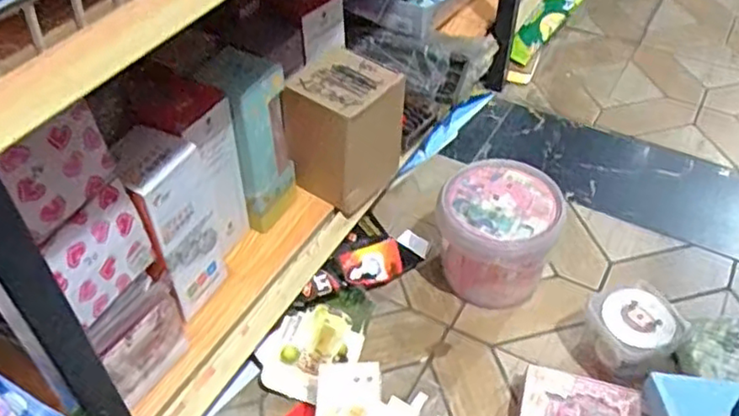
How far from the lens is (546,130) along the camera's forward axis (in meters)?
1.092

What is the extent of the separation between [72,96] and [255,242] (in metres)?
0.425

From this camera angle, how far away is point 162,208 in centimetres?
59.5

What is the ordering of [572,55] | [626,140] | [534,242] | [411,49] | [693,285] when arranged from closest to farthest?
[534,242] < [693,285] < [411,49] < [626,140] < [572,55]

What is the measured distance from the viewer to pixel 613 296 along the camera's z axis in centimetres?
76.9

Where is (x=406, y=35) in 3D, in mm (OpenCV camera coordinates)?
(56, -258, 989)

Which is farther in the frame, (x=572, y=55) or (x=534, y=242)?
(x=572, y=55)

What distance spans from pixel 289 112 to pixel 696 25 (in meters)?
0.905

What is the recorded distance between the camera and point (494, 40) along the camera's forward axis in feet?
3.384

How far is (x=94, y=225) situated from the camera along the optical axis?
546 mm

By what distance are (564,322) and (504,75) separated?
1.590ft

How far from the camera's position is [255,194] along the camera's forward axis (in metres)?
0.747

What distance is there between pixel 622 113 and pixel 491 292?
489 millimetres

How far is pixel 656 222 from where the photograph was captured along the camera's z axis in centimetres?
94.8

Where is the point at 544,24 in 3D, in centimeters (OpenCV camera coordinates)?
(31.8, -33.2, 119.8)

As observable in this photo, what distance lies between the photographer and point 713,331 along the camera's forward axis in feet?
2.572

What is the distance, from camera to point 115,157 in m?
0.580

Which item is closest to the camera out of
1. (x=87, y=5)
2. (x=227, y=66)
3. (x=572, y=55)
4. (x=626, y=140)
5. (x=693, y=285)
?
(x=87, y=5)

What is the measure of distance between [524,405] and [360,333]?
0.714 ft

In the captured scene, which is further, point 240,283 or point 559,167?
point 559,167

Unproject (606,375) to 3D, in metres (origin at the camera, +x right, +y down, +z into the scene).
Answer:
(0.276, 0.194, 0.769)

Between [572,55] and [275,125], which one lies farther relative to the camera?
[572,55]

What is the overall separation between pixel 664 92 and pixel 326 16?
68.8cm
